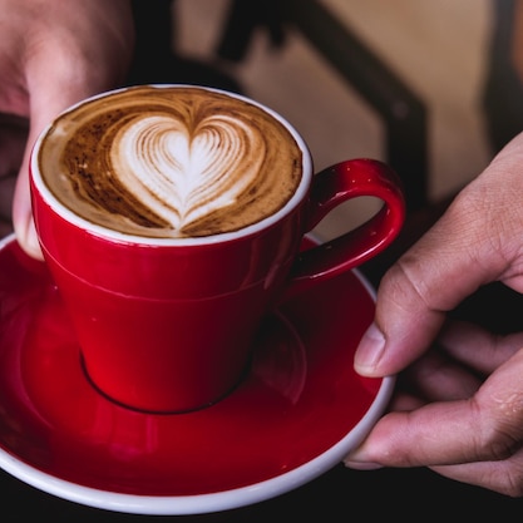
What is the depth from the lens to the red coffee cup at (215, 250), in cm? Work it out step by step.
Edge pixels: (31, 214), (404, 214)
Actual size across the line of sight ≈ 12.7 cm
Apparent size = 404 - 31 = 373 px
Focal length ≈ 1300 px
Depth = focal length · actual size / apparent size = 1300 · 12.7 / 373 = 44.3 cm
